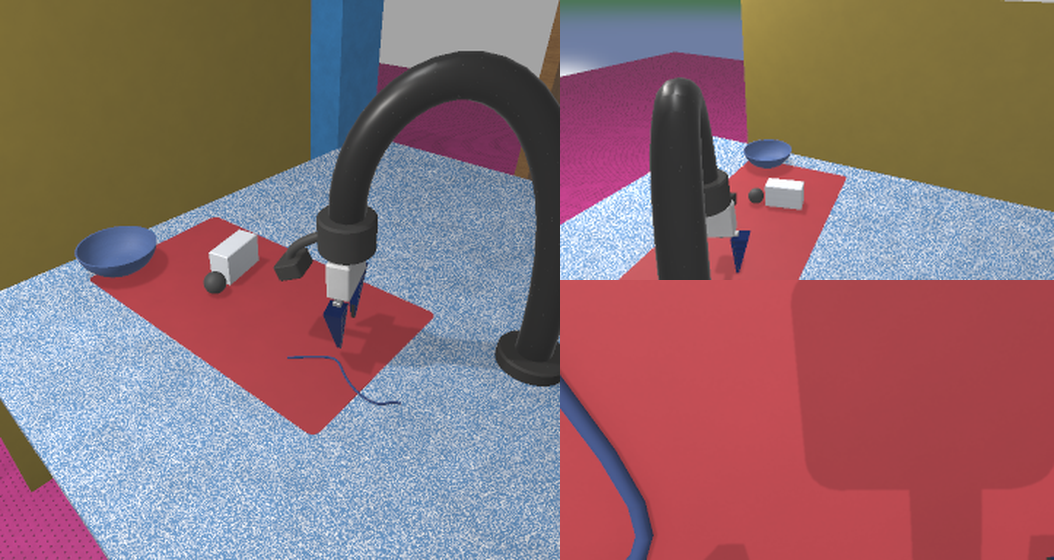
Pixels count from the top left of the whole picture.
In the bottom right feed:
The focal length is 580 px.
> Find the real distance, not the image one, between point [643, 314] and point [885, 297]. Answer in mm.
Looks like 42 millimeters.
> Checking: how far is point [829, 426] from point [695, 558] (mm)?
About 42 millimeters.
> In this image, is point [829, 426] over 230 millimeters away from the camera?
No.
> Depth-wise, point [695, 558] or point [885, 297]: which comes first?
point [885, 297]
> From this vantage point, how far off is point [643, 314] (mm)?
Close to 104 millimeters.
